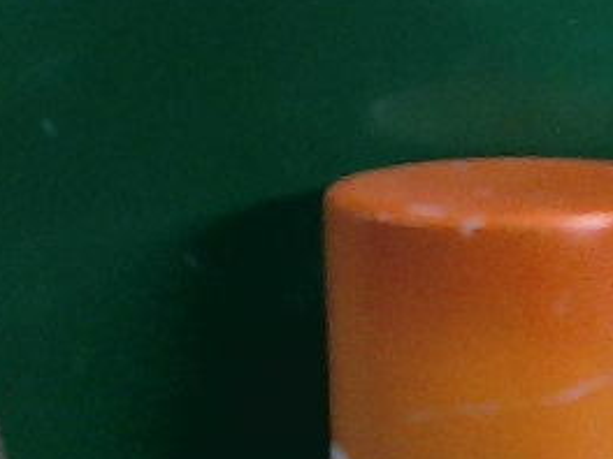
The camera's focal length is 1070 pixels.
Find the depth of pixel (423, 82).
15 centimetres
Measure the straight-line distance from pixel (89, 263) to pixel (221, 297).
2 centimetres
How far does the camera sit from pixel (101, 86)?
16 centimetres
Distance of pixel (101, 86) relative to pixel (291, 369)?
5 centimetres
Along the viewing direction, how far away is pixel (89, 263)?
16 centimetres
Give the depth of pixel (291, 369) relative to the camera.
17 centimetres
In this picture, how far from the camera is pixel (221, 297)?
16 centimetres
